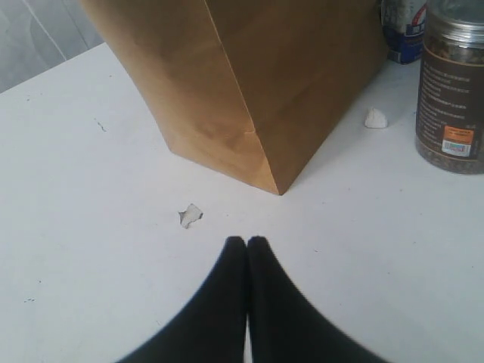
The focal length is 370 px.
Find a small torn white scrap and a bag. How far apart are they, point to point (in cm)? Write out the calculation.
Small torn white scrap: at (192, 215), depth ≈ 32.5 cm
Bag: at (246, 82), depth ≈ 23.9 cm
Offset in the image plane ≈ 10.7 cm
Depth offset = 32.5 - 23.9 = 8.6 cm
Distance = √(offset in the image plane² + depth offset²) = √(10.7² + 8.6²) = 13.7 cm
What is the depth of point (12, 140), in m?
0.502
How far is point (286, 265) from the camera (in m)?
0.265
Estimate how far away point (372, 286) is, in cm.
23.8
